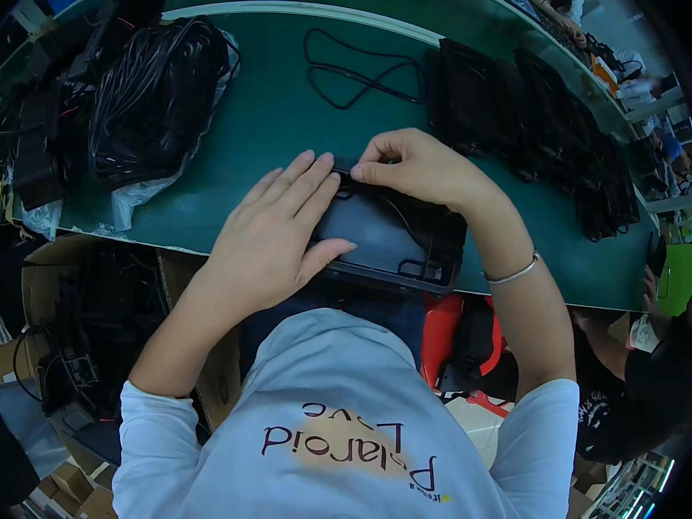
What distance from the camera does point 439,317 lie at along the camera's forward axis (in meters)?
0.64

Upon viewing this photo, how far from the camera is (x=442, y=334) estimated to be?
0.64m

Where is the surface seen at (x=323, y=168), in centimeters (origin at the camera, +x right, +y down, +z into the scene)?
(-2.0, -8.5, 23.7)

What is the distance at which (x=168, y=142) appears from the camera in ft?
0.68

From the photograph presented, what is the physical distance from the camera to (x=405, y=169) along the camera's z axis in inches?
8.27

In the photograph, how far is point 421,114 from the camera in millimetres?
320

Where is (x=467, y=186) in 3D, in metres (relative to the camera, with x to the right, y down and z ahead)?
(0.095, -0.057, 0.185)

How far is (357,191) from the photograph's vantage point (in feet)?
0.93

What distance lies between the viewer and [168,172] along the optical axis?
22.4cm

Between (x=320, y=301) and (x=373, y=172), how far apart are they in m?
0.31

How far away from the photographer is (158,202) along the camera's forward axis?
10.15 inches

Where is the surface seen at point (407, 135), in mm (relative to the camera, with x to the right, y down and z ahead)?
(55, -109, 211)

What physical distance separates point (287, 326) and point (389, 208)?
0.28m

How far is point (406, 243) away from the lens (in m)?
0.28
